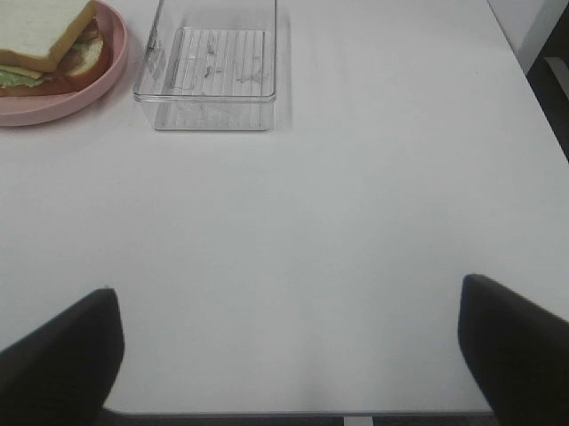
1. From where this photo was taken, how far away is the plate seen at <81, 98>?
0.444 m
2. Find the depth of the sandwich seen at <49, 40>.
0.453 m
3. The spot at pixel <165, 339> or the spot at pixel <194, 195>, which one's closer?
the spot at pixel <165, 339>
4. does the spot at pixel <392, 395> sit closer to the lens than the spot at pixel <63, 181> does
yes
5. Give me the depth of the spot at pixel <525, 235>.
0.383 m
